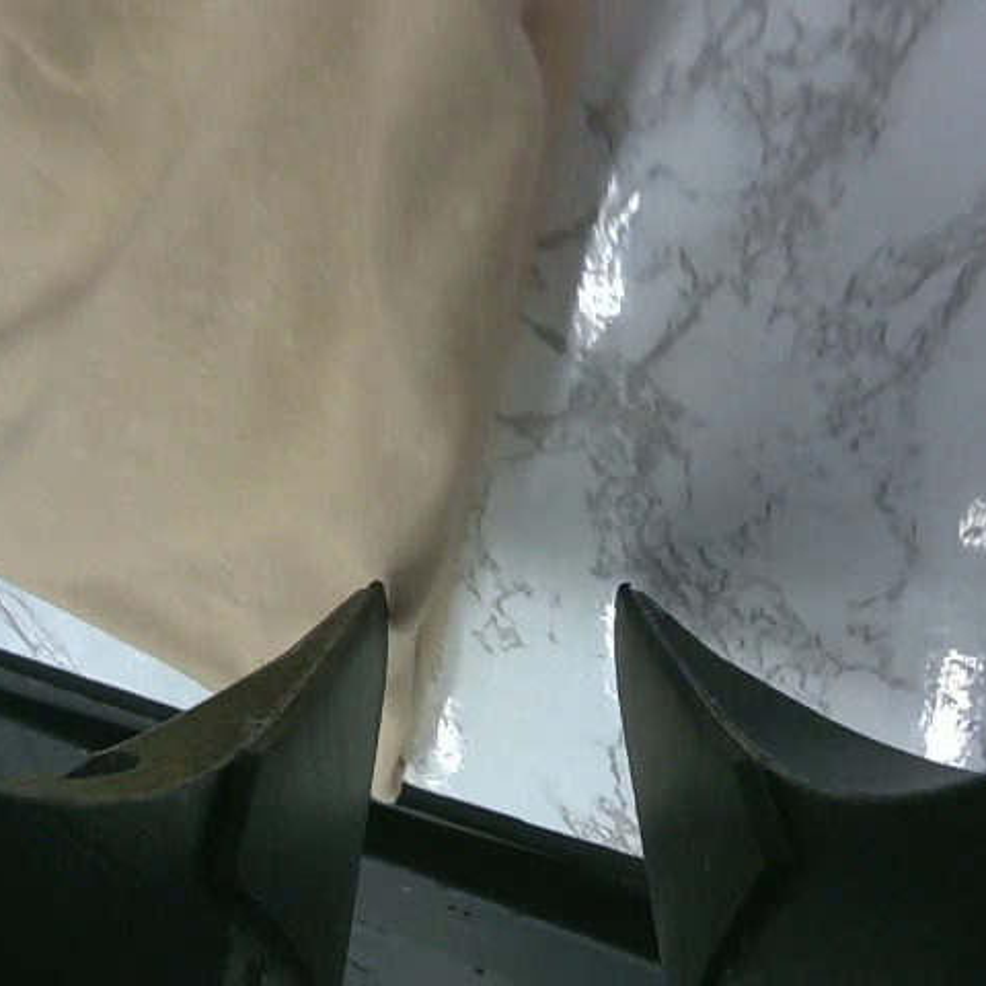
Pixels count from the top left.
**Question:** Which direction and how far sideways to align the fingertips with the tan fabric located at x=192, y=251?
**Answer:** 0.06m to the left

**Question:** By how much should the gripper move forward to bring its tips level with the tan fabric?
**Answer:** roughly 0.05m

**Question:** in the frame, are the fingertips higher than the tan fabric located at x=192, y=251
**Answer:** no

